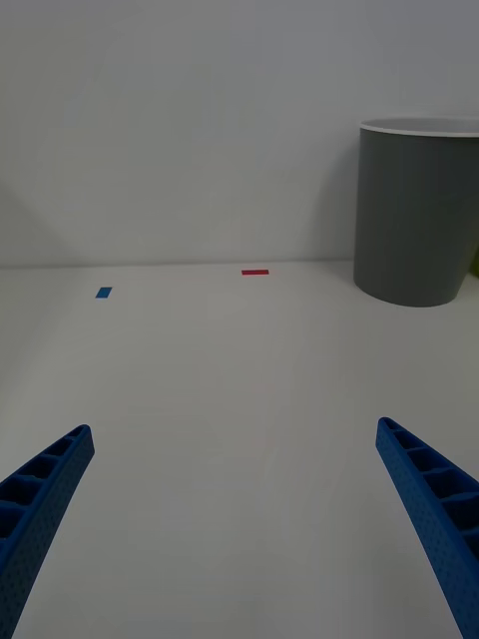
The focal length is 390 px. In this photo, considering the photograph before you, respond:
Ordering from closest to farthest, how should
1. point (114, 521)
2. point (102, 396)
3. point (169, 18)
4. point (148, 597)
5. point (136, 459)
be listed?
point (148, 597), point (114, 521), point (136, 459), point (102, 396), point (169, 18)

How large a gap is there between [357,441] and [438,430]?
0.079 metres

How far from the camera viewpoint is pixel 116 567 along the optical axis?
256 mm

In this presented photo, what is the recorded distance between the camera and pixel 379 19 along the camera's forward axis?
1.703ft

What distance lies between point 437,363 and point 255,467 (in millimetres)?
252

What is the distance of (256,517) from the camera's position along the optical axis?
28.9cm

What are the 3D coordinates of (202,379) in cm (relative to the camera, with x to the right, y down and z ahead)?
(-3.9, 6.3, 42.2)

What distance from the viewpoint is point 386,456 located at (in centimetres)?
14.9

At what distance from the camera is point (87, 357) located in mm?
455

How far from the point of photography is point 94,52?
1.718 feet

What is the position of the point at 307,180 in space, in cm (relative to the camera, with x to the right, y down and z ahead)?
(11.1, -22.6, 62.4)

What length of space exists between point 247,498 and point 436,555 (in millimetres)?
217

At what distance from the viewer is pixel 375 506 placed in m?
0.295

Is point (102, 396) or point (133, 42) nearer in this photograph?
point (102, 396)

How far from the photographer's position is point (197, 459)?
1.088 ft

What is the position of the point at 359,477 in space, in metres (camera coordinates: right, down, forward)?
(0.099, 0.127, 0.317)

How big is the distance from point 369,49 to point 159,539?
637 mm

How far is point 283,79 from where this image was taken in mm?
550

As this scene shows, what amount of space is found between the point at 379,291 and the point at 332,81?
0.307 meters

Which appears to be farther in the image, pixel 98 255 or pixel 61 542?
pixel 98 255

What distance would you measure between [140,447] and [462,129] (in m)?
0.595

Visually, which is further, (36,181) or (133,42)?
(36,181)

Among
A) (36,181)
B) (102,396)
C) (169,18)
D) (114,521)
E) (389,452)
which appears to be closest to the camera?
(389,452)
